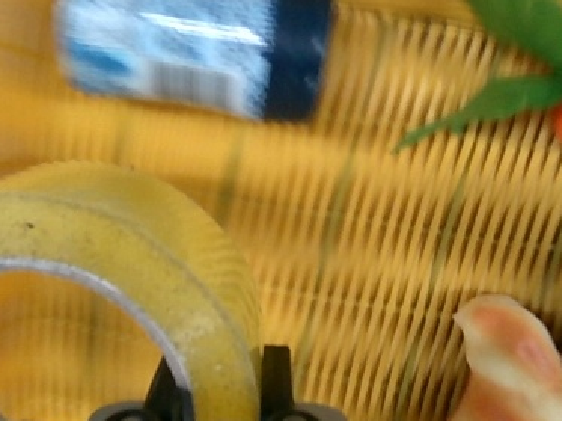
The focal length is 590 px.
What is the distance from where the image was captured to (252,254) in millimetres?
238

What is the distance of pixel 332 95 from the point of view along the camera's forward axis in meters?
0.221

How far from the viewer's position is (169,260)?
120mm

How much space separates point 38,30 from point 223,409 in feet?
0.509

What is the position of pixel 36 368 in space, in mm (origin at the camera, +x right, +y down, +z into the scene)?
(-106, 68, 254)

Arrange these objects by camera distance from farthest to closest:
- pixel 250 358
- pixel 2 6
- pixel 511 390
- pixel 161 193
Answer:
pixel 511 390 → pixel 2 6 → pixel 161 193 → pixel 250 358

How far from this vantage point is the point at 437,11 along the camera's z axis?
203mm

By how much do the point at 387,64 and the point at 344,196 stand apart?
0.177ft

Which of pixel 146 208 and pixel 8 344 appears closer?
pixel 146 208

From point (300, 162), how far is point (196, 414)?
0.123 m

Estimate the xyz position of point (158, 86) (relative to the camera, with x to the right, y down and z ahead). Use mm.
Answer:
(-38, -39, 181)

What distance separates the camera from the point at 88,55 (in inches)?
6.80

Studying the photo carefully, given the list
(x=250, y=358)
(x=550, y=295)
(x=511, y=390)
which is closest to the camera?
(x=250, y=358)

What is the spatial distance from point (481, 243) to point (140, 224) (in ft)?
0.520

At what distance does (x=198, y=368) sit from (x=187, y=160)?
0.120 meters

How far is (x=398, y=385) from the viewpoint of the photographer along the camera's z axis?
0.254m

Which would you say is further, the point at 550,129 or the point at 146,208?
the point at 550,129

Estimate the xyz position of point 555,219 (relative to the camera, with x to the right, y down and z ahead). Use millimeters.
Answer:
(107, 3, 230)

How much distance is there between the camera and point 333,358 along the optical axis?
25.1 cm

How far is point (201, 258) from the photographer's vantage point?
132 mm

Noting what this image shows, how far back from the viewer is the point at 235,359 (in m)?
0.125

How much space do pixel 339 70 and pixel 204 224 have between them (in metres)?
0.096

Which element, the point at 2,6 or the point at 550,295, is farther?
the point at 550,295
